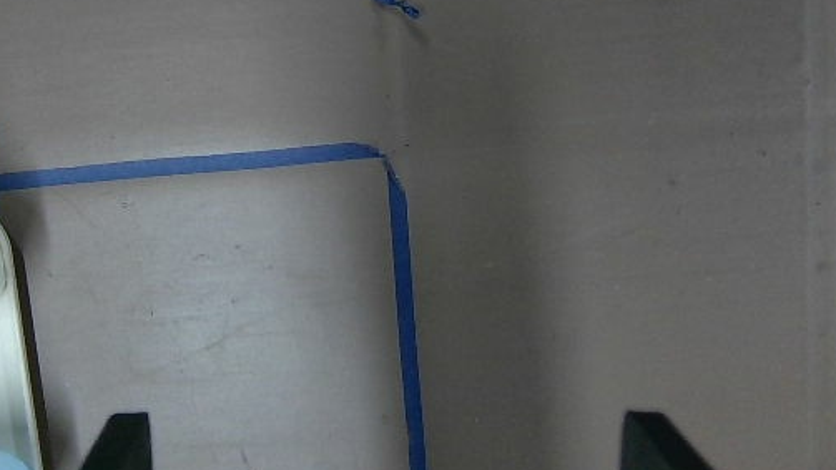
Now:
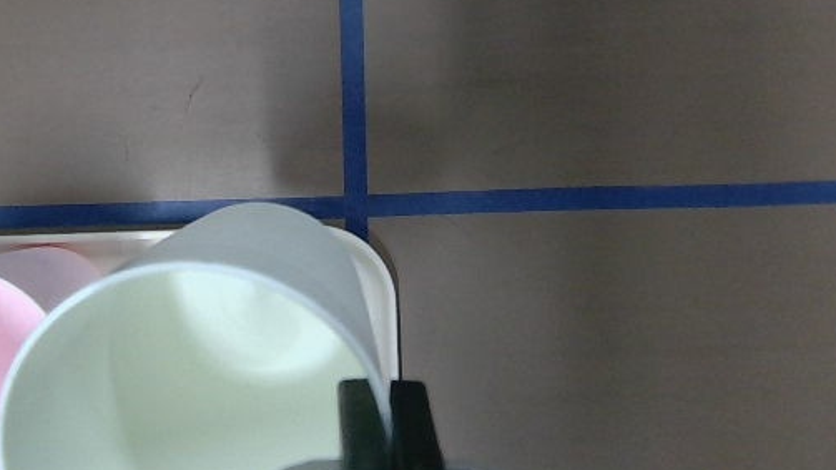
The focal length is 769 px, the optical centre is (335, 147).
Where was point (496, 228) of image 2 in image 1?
[106, 191]
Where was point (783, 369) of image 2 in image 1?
[341, 291]
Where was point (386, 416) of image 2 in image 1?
on the gripper
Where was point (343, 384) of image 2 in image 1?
on the gripper
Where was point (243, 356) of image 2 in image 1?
out of view
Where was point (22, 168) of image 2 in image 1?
out of view
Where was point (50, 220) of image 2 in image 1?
out of view
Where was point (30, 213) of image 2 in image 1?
out of view
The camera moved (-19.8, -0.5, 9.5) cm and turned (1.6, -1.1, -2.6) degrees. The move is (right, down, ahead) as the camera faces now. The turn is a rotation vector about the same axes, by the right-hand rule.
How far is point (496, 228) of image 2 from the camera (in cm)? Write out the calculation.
Match in image 1: (106, 191)
Lens distortion: small
With the camera's turn undone = (106, 191) rotated by (-1.6, 1.1, 2.6) degrees = (119, 202)
Parallax in x = 119 − 496 = -377 px
Pixels from centre = 119 − 335 = -216 px
Depth = (focal length × move right − pixels from centre × move ahead) ÷ parallax = (769 × (-19.8) − (-216) × 9.5) ÷ (-377) = (-15226.2 − (-2052)) ÷ (-377) = -13174.2 ÷ (-377) = 34.9 cm
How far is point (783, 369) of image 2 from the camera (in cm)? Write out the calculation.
Match in image 1: (341, 291)
Lens distortion: small
With the camera's turn undone = (341, 291) rotated by (-1.6, 1.1, 2.6) degrees = (349, 314)
Parallax in x = 349 − 783 = -434 px
Pixels from centre = 349 − 335 = 14 px
Depth = (focal length × move right − pixels from centre × move ahead) ÷ parallax = (769 × (-19.8) − 14 × 9.5) ÷ (-434) = (-15226.2 − 133) ÷ (-434) = -15359.2 ÷ (-434) = 35.4 cm
